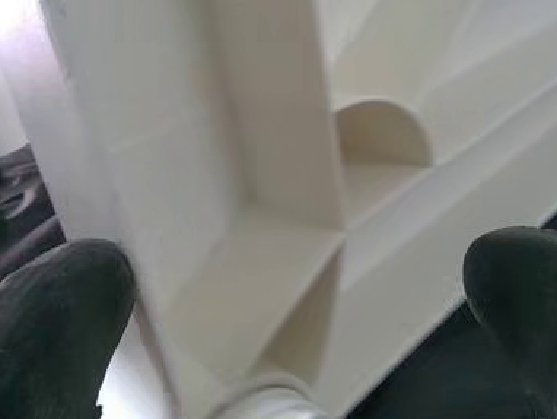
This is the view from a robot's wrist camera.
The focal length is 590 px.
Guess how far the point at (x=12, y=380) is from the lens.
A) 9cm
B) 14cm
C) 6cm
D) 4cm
C) 6cm
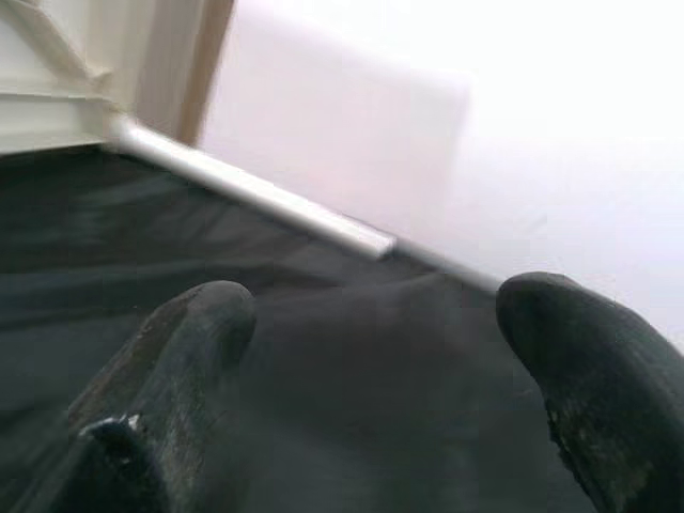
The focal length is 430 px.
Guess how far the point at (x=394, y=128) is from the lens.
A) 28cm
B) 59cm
B) 59cm
